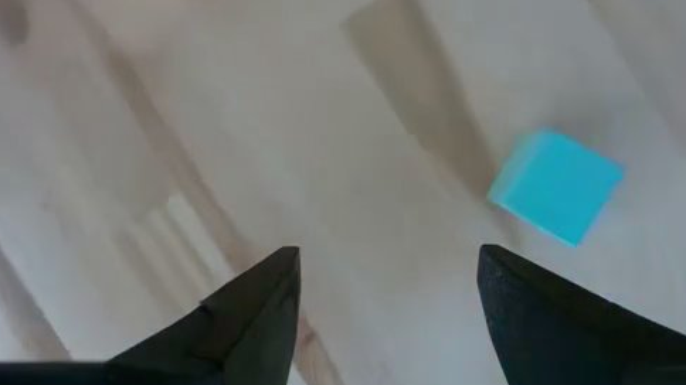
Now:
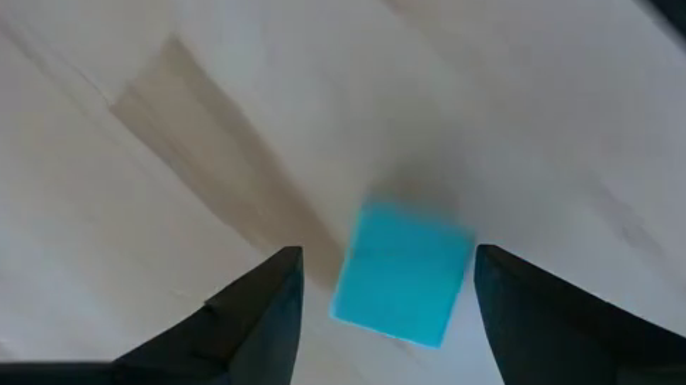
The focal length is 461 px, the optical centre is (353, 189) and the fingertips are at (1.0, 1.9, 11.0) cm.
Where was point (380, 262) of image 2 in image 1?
[539, 177]
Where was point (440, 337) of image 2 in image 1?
[580, 237]
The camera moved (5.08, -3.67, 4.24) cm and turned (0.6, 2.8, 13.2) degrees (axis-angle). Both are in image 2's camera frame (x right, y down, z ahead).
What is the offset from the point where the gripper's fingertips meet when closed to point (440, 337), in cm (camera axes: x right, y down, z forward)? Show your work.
Match in image 1: (580, 237)
Lens distortion: small
Corrected for the turn = (580, 237) rotated by (-0.6, -2.8, -13.2) degrees = (558, 191)
Parallax in y = 191 - 337 = -146 px
Pixels from centre = 191 - 189 = 2 px
Depth = (focal length × move down - pixels from centre × move ahead) / parallax = (461 × (-3.67) - 2 × 4.24) / (-146) = (-1691.87 - 8.48) / (-146) = -1700.35 / (-146) = 11.6 cm
Right of the camera = (x - centre x) × depth / focal length = (440 - 353) × 11.6 / 461 = 2.2 cm
Down from the camera = (y - centre y) × depth / focal length = (337 - 189) × 11.6 / 461 = 3.7 cm
From the fingertips = (right, down, depth) - fingertips = (2.2, 3.7, 11.6) - (1.0, 1.9, 11.0) = (1.2, 1.8, 0.6) cm
Would closing now pinch that exact spot? no
